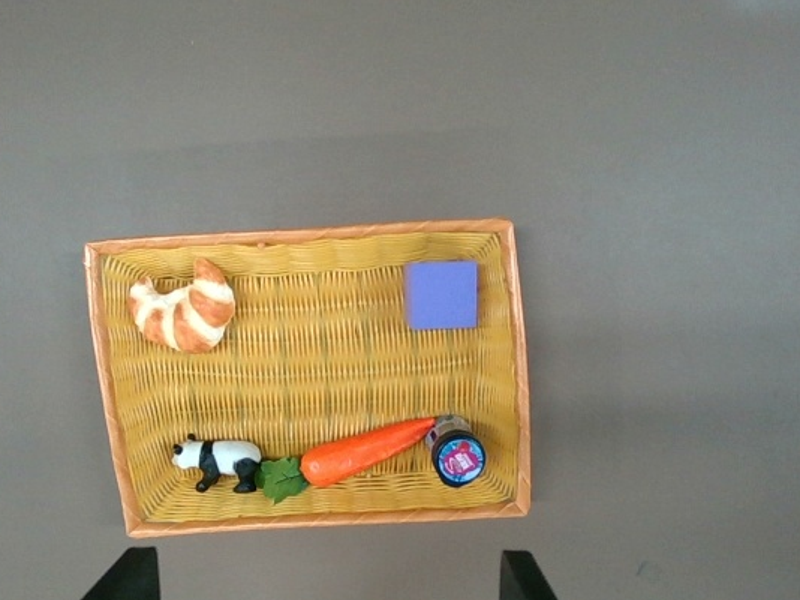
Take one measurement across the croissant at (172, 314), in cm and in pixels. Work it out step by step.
Real size ≈ 9.7 cm
Opposite edges: (138, 327), (233, 293)
Size in pixels = √((233 − 138)² + (327 − 293)²) = 101 px
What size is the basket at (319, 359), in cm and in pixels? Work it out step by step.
Real size ≈ 39.6 cm
Opposite edges: (101, 389), (525, 365)
Size in pixels = √((525 − 101)² + (389 − 365)²) = 425 px
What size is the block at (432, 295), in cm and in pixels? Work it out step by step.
Real size ≈ 6.6 cm
Opposite edges: (405, 295), (477, 295)
Size in pixels = 477 − 405 = 72 px
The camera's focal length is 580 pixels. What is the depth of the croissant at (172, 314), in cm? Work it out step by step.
Depth = focal length × real size ÷ size in pixels = 580 × 9.7 ÷ 101 = 55.7 cm
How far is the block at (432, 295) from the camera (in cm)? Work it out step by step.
Depth = focal length × real size ÷ size in pixels = 580 × 6.6 ÷ 72 = 53.2 cm
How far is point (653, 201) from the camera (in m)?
0.59
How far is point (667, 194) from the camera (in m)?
0.59
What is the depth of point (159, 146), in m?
0.58
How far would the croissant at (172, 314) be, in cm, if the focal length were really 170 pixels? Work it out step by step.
Depth = focal length × real size ÷ size in pixels = 170 × 9.7 ÷ 101 = 16.3 cm
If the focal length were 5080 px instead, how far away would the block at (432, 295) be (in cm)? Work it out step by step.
Depth = focal length × real size ÷ size in pixels = 5080 × 6.6 ÷ 72 = 465.7 cm
